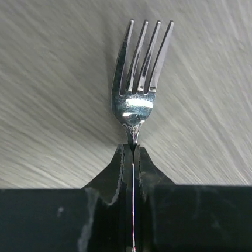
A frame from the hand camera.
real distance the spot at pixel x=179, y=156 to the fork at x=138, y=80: 7.9 centimeters
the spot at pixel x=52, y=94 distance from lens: 12.4 centimeters
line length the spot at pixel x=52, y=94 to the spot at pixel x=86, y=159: 5.1 centimeters
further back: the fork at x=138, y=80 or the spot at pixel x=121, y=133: the spot at pixel x=121, y=133
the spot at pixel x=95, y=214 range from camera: 4.0 centimeters
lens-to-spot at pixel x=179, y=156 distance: 17.9 centimeters
